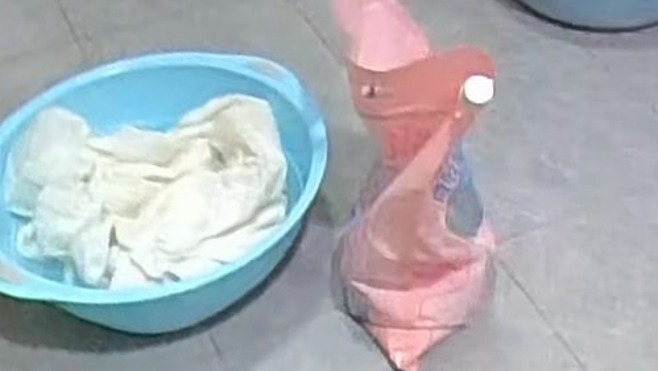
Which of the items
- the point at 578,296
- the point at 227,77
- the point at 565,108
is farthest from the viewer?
the point at 565,108

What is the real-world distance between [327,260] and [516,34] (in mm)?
516

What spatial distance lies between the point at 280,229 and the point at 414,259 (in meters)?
0.192

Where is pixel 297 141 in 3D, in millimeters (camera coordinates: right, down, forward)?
(-34, -46, 1053)

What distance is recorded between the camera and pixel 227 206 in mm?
1009

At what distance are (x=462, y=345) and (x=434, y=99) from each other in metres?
0.260

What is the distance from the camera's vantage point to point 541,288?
1008 mm

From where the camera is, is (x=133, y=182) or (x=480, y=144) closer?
(x=133, y=182)

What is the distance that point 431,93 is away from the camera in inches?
32.59

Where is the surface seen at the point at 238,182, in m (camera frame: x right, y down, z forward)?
(-0.093, -0.003, 1.020)

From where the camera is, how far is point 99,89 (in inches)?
45.67

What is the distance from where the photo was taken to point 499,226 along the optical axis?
41.77 inches

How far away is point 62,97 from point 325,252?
36.6 cm

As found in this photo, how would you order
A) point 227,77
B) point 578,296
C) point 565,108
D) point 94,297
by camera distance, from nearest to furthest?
1. point 94,297
2. point 578,296
3. point 227,77
4. point 565,108

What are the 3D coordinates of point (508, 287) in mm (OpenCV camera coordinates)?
(183, 104, 1005)

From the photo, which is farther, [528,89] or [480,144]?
[528,89]

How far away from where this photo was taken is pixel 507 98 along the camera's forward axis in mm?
1276

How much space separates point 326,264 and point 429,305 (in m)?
0.143

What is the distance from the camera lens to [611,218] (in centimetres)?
107.7

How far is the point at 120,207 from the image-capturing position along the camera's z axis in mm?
1029

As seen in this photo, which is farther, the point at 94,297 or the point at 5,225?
the point at 5,225

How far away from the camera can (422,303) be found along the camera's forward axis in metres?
0.935

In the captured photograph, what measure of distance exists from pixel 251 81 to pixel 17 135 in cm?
25.4
